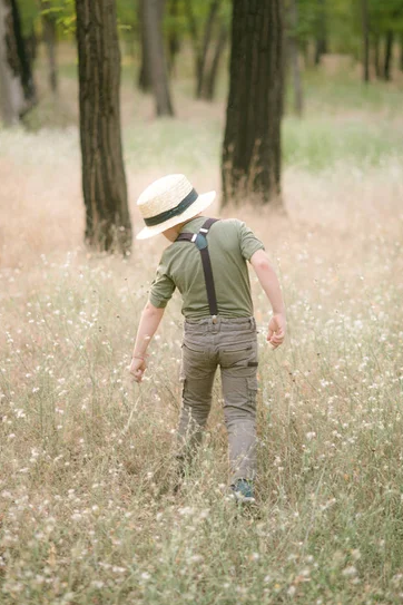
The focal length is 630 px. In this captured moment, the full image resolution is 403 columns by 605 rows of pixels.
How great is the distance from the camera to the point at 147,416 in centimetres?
405

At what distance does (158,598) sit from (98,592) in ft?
1.04

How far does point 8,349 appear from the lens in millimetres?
4808

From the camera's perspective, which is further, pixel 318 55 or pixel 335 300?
pixel 318 55

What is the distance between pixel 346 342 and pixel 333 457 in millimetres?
1291

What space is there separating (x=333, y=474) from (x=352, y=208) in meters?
6.94

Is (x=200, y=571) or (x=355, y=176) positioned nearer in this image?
(x=200, y=571)

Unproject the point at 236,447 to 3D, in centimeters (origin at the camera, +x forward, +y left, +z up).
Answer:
(355, -20, -82)

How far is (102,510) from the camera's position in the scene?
3.23m

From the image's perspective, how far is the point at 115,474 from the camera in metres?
3.41

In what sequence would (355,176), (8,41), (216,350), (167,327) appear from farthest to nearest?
1. (8,41)
2. (355,176)
3. (167,327)
4. (216,350)

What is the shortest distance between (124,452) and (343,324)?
1.98m

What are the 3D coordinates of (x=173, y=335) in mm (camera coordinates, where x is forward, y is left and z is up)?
(5207, 236, -277)

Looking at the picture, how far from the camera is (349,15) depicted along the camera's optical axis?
1559 inches

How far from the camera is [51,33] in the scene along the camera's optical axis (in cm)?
2148

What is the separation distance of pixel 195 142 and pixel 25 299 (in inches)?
457

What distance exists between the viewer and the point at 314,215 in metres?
9.40

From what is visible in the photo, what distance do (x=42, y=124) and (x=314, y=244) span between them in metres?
11.1

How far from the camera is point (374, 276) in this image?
21.4 ft

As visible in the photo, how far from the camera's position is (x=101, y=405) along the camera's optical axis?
13.5 ft

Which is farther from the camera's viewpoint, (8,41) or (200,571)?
(8,41)

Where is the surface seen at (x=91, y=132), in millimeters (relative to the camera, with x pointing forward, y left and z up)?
(6927, 1212, 1882)

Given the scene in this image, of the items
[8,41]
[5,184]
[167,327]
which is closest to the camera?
[167,327]
